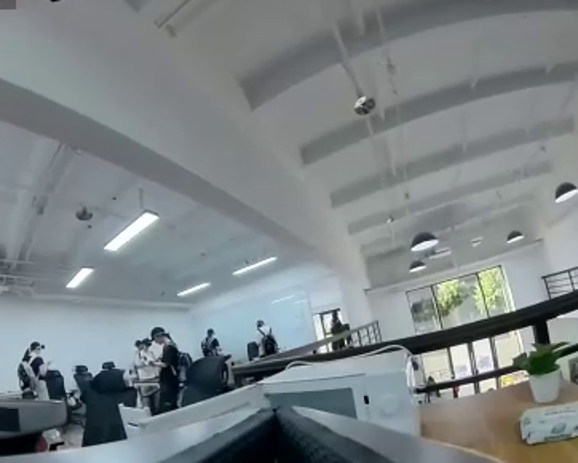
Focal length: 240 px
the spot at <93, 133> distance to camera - 0.98 meters
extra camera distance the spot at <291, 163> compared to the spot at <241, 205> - 1.68 meters
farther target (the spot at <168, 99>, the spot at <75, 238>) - the spot at <75, 238>
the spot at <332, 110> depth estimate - 3.22 meters
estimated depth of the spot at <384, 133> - 3.60 meters
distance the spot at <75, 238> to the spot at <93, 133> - 4.32 meters
